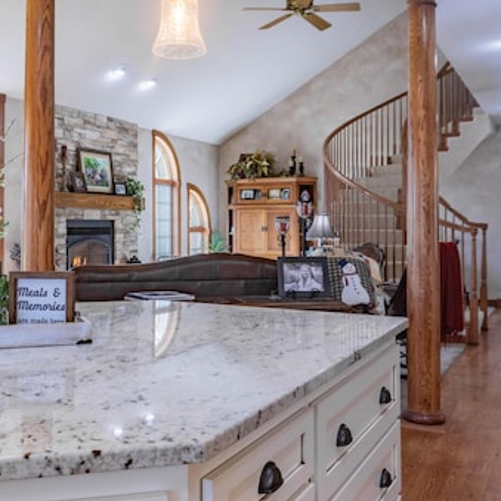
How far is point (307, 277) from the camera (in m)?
3.182
